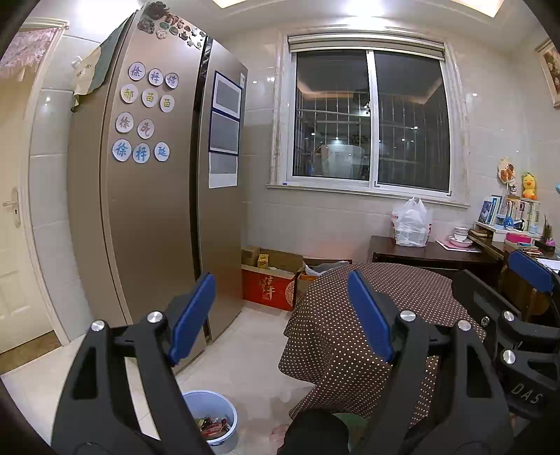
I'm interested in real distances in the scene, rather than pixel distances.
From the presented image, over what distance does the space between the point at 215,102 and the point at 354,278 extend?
43.27 inches

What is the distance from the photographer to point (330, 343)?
36.9cm

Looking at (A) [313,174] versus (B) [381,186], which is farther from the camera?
(A) [313,174]

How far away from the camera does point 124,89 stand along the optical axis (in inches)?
18.76

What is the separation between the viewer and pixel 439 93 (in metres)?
1.15

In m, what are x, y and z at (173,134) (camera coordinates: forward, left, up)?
(0.739, 0.431, 0.328)

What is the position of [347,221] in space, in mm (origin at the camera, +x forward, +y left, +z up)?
(1503, -472, -31)

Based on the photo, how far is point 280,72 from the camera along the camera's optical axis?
4.881 feet

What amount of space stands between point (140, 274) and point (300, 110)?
5.252ft

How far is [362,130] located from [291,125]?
561 mm

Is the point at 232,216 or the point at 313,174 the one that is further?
the point at 313,174

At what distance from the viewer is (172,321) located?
74 millimetres

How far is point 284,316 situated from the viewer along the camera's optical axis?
1468 mm

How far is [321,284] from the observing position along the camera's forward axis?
0.61 m

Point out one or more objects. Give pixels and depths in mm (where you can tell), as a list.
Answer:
- dark wooden desk (438, 252): 1054 mm
- knotted white plastic bag (411, 224): 1155 mm
- pink plate (460, 243): 1090 mm
- pale blue bin (214, 412)
- yellow toy duck (529, 186)
- red carton (268, 289): 1563 mm

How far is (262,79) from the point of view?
61.76 inches

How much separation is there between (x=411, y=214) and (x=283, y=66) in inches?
58.60
